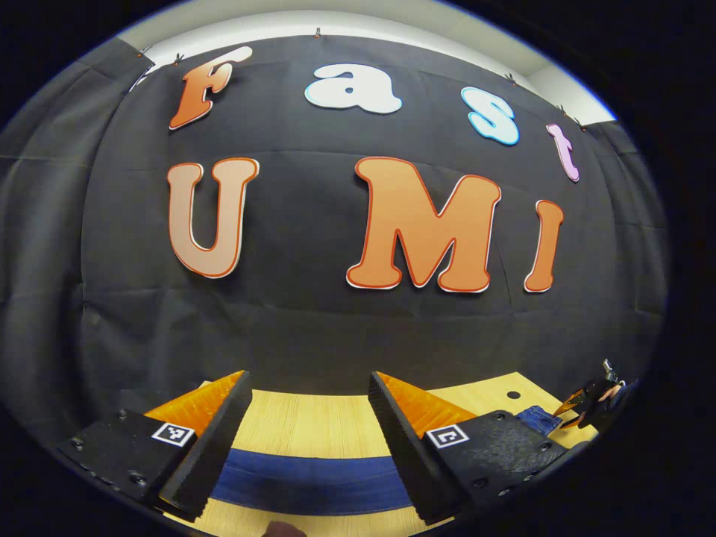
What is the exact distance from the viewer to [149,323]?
486mm

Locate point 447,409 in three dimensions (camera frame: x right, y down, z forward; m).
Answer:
(0.049, 0.078, 0.095)

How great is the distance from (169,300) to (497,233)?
2.934 ft

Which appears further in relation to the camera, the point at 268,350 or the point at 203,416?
the point at 268,350

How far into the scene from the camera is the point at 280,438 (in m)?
0.429

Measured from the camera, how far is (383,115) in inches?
17.63

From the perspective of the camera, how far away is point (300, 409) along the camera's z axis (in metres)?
0.578

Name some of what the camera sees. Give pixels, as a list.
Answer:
- jeans (540, 418)

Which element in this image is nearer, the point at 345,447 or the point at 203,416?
the point at 203,416

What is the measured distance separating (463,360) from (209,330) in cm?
71.0

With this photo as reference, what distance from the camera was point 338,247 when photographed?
491mm

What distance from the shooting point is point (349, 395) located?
0.674 metres

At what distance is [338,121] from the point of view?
1.432ft

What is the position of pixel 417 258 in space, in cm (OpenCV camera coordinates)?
(12.9, -2.5, 50.5)

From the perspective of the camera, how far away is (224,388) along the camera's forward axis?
104 millimetres

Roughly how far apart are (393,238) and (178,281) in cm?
54.8

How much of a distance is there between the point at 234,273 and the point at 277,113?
1.407ft

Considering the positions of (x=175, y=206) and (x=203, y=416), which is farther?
(x=175, y=206)
